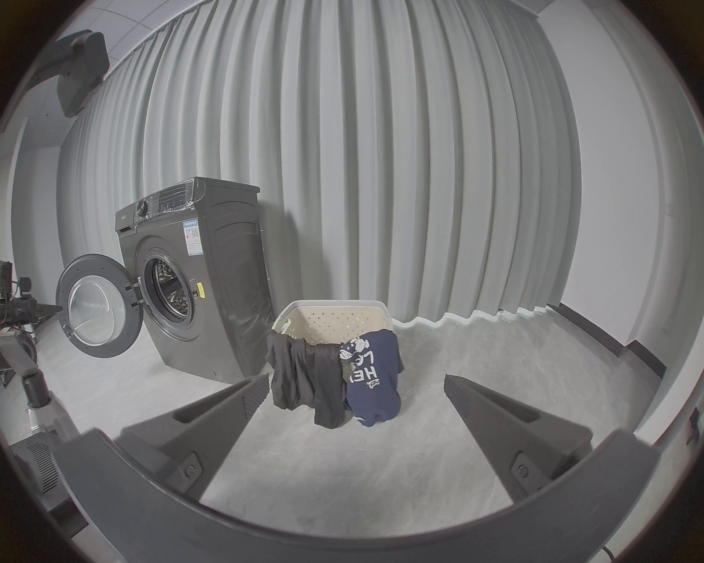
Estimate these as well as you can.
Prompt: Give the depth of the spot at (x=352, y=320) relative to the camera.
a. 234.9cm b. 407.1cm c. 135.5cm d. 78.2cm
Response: d

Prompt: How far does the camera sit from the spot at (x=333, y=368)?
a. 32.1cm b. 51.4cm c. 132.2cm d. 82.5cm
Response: b

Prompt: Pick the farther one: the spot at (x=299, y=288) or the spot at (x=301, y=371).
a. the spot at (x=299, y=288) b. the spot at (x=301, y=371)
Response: a

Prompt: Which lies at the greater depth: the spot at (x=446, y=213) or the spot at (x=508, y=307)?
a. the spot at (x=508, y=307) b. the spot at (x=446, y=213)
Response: a

